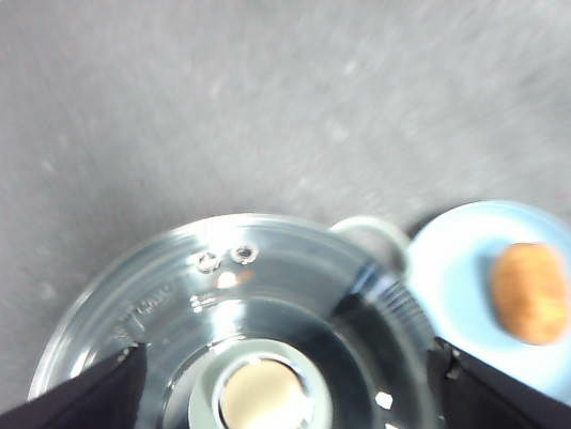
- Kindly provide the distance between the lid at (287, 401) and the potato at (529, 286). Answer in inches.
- 10.8 inches
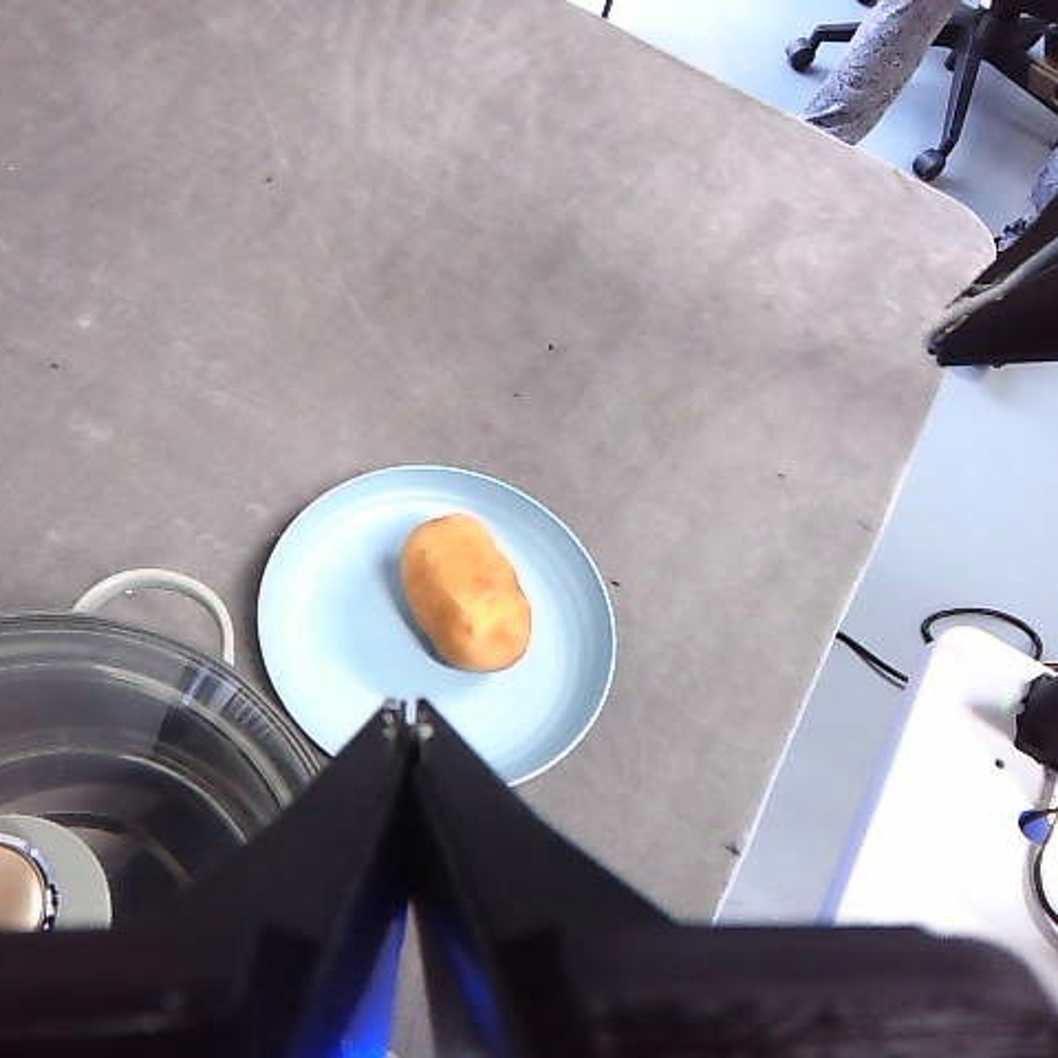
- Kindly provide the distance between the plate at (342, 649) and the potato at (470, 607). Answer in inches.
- 3.1 inches
